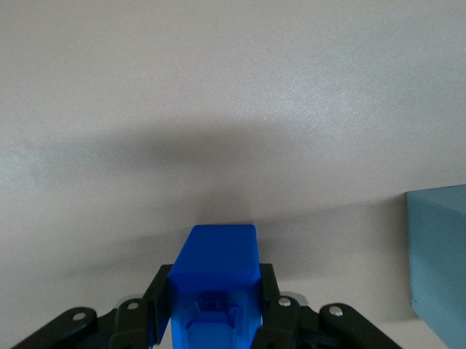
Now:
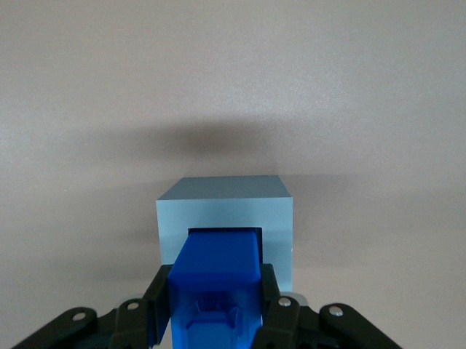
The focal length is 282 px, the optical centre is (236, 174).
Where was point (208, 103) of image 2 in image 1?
[442, 92]
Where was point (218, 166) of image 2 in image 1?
[453, 177]
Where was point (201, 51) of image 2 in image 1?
[435, 21]
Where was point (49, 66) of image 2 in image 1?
[221, 61]
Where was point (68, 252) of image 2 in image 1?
hidden
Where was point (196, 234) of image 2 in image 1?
moved
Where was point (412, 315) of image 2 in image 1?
out of view
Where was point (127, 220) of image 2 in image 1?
[325, 259]
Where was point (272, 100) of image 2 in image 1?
out of view
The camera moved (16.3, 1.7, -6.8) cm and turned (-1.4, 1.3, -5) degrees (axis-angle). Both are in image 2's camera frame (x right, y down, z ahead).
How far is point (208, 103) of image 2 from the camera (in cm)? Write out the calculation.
Match in image 1: (442, 92)
Lens distortion: small
Corrected for the turn = (442, 92) rotated by (1.4, -1.3, 5) degrees = (440, 104)
Parallax in x = 440 - 208 = 232 px
Pixels from centre = 440 - 236 = 204 px
Depth = (focal length * move right - pixels from centre * move ahead) / parallax = (282 * 16.3 - 204 * (-6.8)) / 232 = (4596.6 - (-1387.2)) / 232 = 5983.8 / 232 = 25.8 cm
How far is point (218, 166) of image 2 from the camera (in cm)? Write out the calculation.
Match in image 1: (453, 177)
Lens distortion: small
Corrected for the turn = (453, 177) rotated by (1.4, -1.3, 5) degrees = (442, 188)
Parallax in x = 442 - 218 = 224 px
Pixels from centre = 442 - 236 = 206 px
Depth = (focal length * move right - pixels from centre * move ahead) / parallax = (282 * 16.3 - 206 * (-6.8)) / 224 = (4596.6 - (-1400.8)) / 224 = 5997.4 / 224 = 26.8 cm
